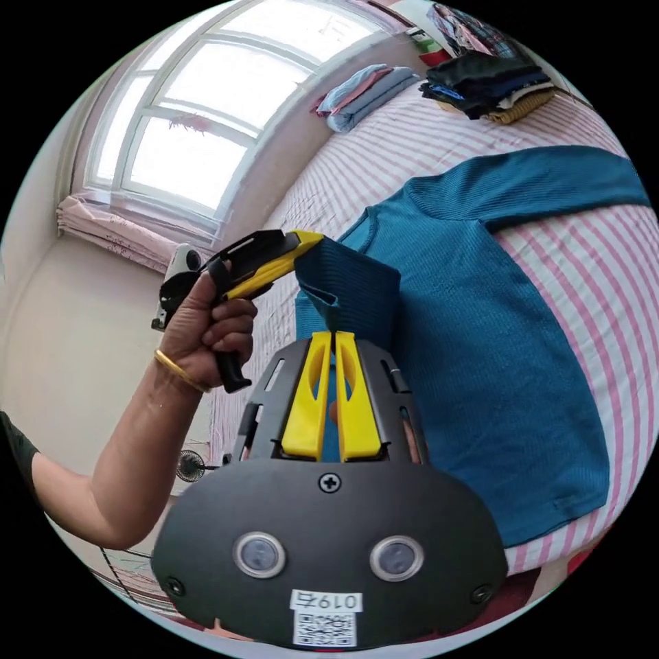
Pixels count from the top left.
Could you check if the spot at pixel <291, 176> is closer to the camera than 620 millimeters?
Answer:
no
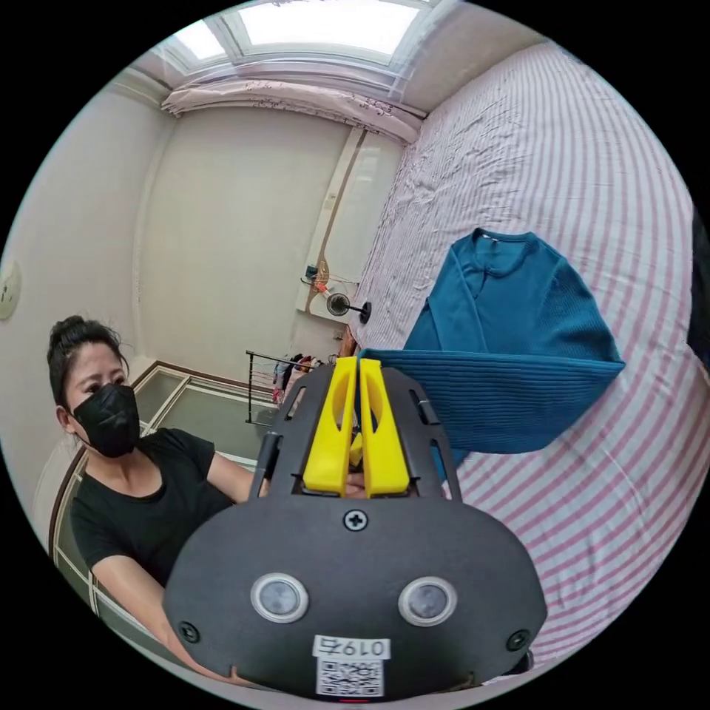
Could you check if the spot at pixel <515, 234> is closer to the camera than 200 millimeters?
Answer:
no
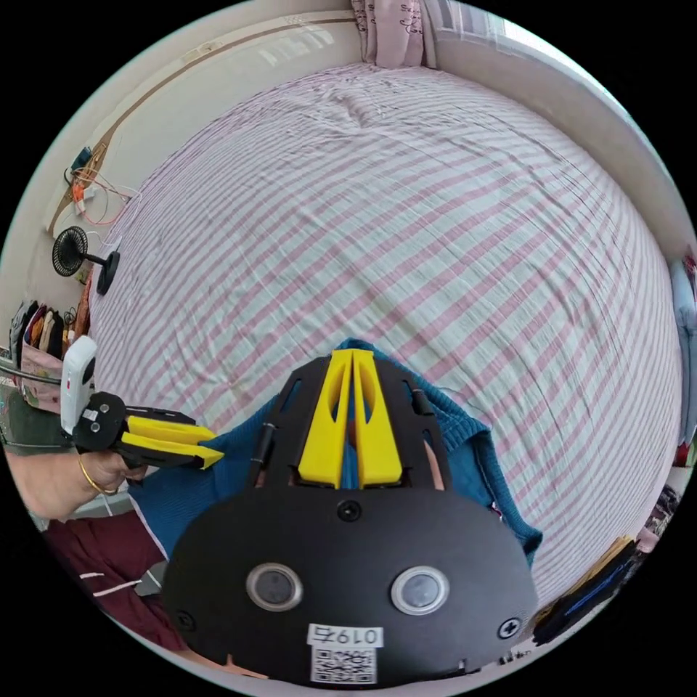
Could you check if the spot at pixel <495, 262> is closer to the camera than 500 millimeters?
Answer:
yes
